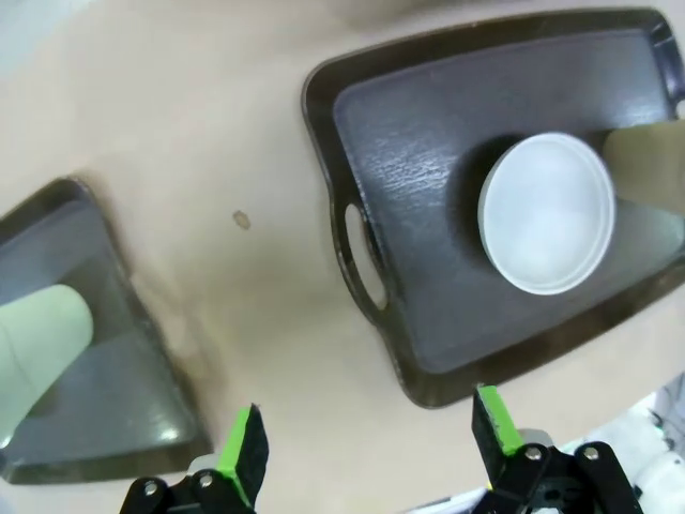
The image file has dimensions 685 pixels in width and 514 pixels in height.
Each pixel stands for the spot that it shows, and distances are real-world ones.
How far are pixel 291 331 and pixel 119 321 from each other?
15.0 cm

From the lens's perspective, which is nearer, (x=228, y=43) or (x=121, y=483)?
(x=228, y=43)

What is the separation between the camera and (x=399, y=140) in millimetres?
293

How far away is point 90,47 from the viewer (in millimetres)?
233

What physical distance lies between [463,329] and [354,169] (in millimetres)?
174

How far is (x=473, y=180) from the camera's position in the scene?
301 mm

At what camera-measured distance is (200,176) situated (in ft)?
0.911

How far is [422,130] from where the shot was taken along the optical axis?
0.292m

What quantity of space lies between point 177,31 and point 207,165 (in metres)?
0.113

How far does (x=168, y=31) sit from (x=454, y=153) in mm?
249

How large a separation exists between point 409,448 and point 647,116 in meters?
0.441

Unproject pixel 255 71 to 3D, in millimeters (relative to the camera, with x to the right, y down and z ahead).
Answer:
(-61, -146, 264)

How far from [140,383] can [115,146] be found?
0.206 metres

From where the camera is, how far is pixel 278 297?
312 mm

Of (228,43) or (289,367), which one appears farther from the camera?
(289,367)

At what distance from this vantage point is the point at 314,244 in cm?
30.3

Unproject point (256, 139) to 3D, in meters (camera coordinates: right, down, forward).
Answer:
(-0.060, -0.094, 0.278)

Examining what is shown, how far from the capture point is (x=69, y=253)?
268 millimetres

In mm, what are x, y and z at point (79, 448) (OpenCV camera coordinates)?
(-269, 192, 312)

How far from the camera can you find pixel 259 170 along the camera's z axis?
11.19 inches
